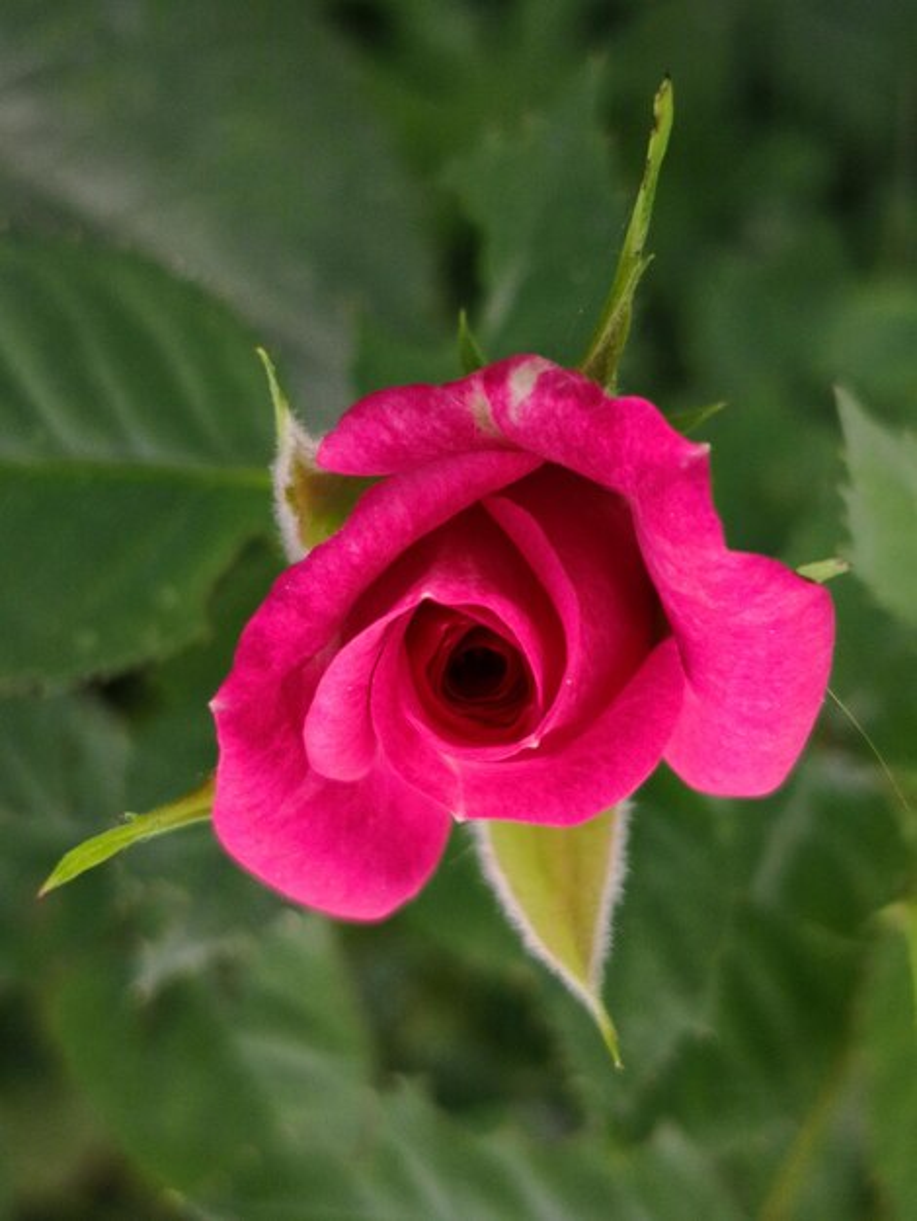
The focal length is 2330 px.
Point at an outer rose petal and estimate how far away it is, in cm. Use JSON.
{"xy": [677, 541], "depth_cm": 17.8}
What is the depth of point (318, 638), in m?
0.186
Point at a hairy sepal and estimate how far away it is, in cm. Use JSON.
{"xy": [562, 898], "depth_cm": 20.3}
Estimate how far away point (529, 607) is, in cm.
18.7
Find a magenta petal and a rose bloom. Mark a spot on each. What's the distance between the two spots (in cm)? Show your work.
Magenta petal: pixel (547, 765), depth: about 18.5 cm
Rose bloom: pixel (506, 638), depth: about 18.8 cm
Gap in the image plane: about 1.0 cm
Depth gap = 18.8 - 18.5 = 0.3 cm
Total distance = sqrt(gap in the image plane^2 + depth gap^2) = sqrt(1.0^2 + 0.3^2) = 1.0 cm
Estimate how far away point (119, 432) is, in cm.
27.5
